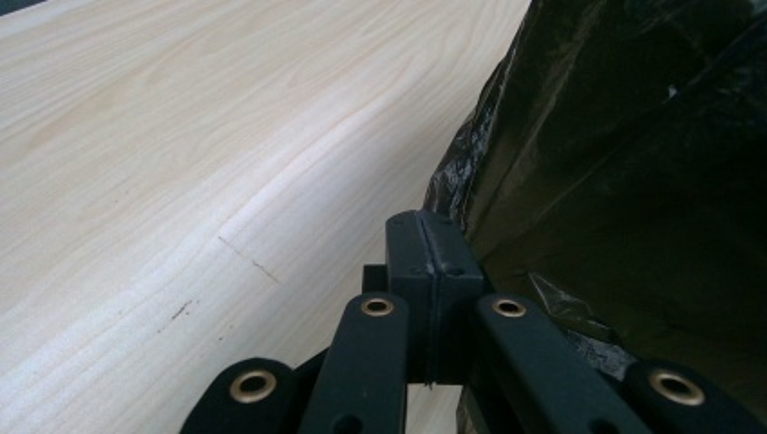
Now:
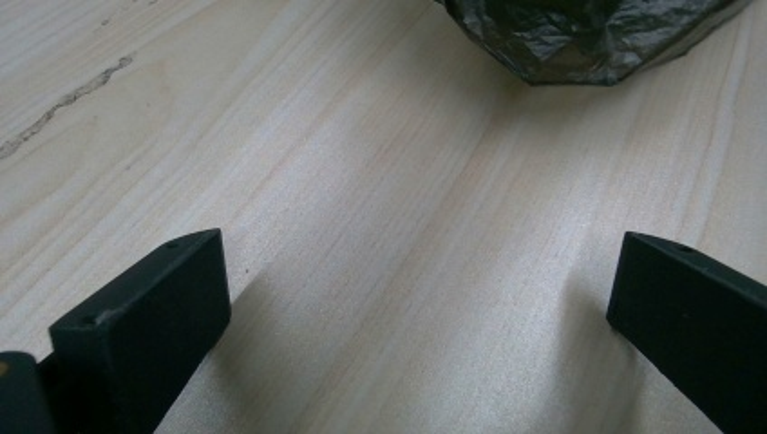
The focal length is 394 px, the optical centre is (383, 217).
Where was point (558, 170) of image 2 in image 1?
out of view
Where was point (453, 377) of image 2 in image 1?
out of view
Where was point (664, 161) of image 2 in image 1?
out of view
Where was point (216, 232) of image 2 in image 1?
on the gripper
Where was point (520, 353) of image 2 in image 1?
out of view
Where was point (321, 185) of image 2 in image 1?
out of view
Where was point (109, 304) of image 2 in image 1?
on the gripper
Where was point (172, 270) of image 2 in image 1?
on the gripper
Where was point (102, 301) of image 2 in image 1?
on the gripper
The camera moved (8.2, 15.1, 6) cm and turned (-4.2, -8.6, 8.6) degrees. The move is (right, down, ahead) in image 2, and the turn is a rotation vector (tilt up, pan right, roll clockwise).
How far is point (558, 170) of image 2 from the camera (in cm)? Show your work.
Same point in image 1: out of view, so can't triangulate
Estimated depth ≈ 11.6 cm
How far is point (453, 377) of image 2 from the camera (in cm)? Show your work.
Same point in image 1: out of view, so can't triangulate
Estimated depth ≈ 9.1 cm
